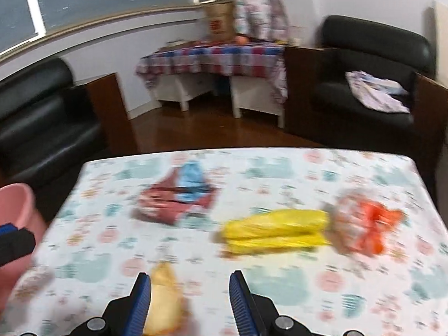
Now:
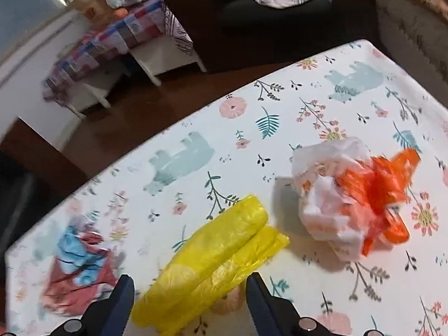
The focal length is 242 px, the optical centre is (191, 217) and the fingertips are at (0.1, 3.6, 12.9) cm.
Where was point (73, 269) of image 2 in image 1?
[183, 187]
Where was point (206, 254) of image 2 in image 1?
[287, 222]
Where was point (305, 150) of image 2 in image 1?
[346, 189]
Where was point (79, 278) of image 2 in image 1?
[180, 195]
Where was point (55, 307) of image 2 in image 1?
[150, 203]
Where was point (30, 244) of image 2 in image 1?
[121, 164]
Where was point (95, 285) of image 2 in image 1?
[190, 204]
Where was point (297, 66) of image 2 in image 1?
[359, 153]
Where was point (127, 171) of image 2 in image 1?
[232, 157]
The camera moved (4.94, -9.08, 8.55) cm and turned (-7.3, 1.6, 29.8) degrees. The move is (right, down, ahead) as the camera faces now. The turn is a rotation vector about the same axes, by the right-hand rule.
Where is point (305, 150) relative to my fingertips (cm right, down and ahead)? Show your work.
Match in image 1: (346, 189)
Lens distortion: too large to triangulate
Estimated depth ≈ 11.8 cm
Right of the camera ≈ 6.2 cm
Down from the camera ≈ -3.7 cm
Offset = (right, down, depth) - fingertips = (6.2, -3.7, 11.8) - (0.1, 3.6, 12.9) = (6.1, -7.3, -1.1) cm
Between the fingers? no
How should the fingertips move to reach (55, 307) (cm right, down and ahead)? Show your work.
Match in image 1: (150, 203)
Lens distortion: too large to triangulate
Estimated depth ≈ 16.2 cm
Right of the camera ≈ -11.0 cm
Down from the camera ≈ 7.2 cm
Offset = (right, down, depth) - fingertips = (-11.0, 7.2, 16.2) - (0.1, 3.6, 12.9) = (-11.1, 3.6, 3.3) cm
Between the fingers? no
